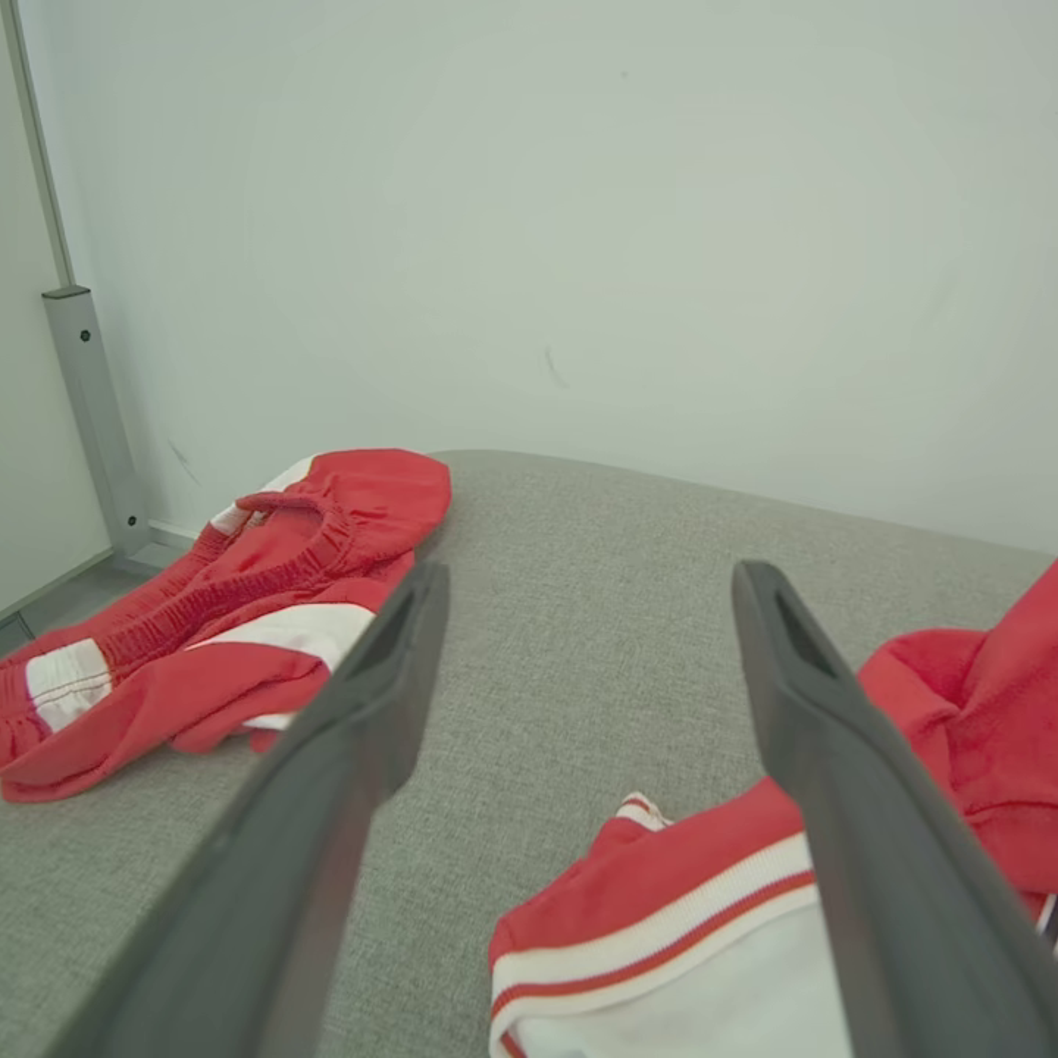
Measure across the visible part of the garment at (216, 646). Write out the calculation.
Real span ≈ 22.3 cm
Opposite edges: (2, 786), (450, 494)
Span in pixels = √((450 − 2)² + (786 − 494)²) = 535 px
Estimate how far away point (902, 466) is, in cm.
58.7
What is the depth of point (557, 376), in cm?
63.9
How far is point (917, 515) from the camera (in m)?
0.599
